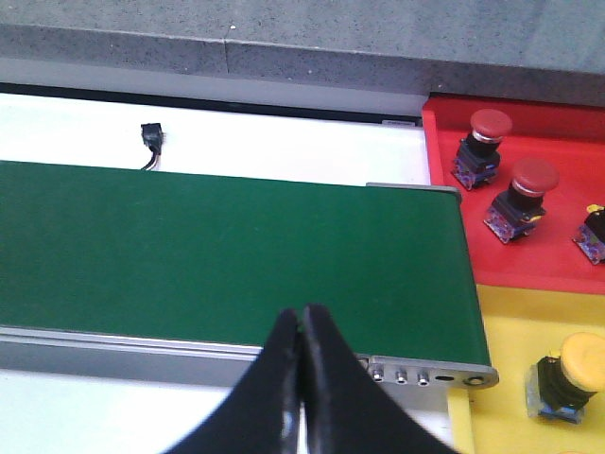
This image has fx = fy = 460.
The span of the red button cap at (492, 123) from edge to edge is 4 centimetres.
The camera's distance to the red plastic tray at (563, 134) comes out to 53 centimetres.
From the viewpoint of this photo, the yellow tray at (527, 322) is 38 centimetres away.
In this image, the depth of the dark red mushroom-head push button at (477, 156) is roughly 45 centimetres.
